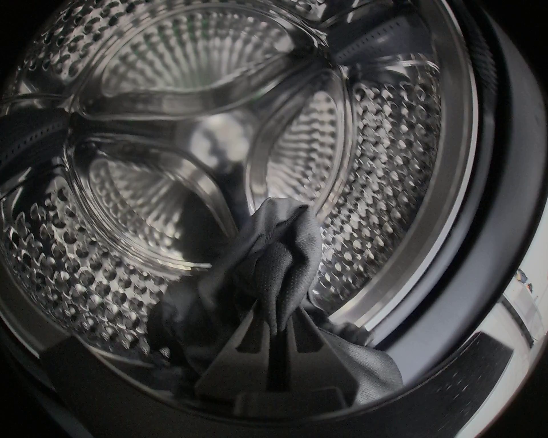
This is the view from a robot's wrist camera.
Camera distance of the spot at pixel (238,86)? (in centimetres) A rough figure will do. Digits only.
14

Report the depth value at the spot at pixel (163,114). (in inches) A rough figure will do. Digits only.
5

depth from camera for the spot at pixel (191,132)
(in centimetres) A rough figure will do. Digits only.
16

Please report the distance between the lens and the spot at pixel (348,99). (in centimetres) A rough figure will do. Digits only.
21

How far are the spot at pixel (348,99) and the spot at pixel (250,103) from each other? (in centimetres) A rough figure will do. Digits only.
18

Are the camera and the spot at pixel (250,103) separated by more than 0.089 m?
yes

